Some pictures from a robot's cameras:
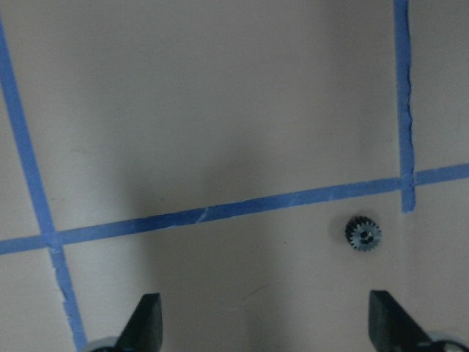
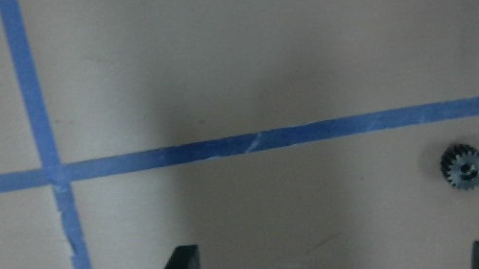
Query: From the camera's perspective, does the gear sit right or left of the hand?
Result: right
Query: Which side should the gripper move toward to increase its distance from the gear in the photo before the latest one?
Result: left
